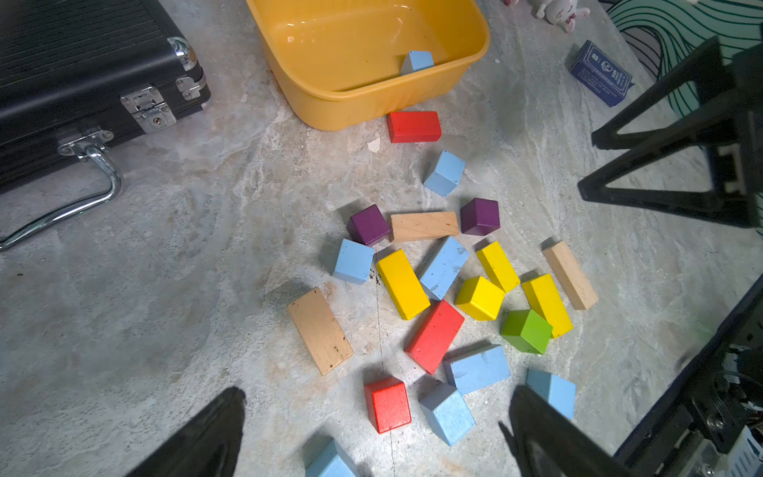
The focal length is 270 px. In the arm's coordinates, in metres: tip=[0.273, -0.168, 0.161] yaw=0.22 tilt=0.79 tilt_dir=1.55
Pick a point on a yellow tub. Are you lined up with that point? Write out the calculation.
Yellow tub: pixel (372, 107)
Going straight down, the gripper lands at: (340, 358)
Error right in the picture: about 0.023 m
Error up in the picture: about 0.220 m
Picture right, in the arm's axes = (cos(yaw), sin(yaw)) = (cos(0.22), sin(0.22)) = (0.976, 0.218)
Picture up, in the arm's axes = (-sin(yaw), cos(yaw)) = (-0.218, 0.976)
Move = error right * picture right + error up * picture up = 0.023 * (0.976, 0.218) + 0.220 * (-0.218, 0.976) = (-0.026, 0.220) m
Goal = tip + move = (0.273, -0.168) + (-0.026, 0.220) = (0.247, 0.052) m
Distance to move = sqrt((-0.026)^2 + 0.220^2) = 0.222 m
Lined up (within 0.02 m)? 0.222 >= 0.02, so no
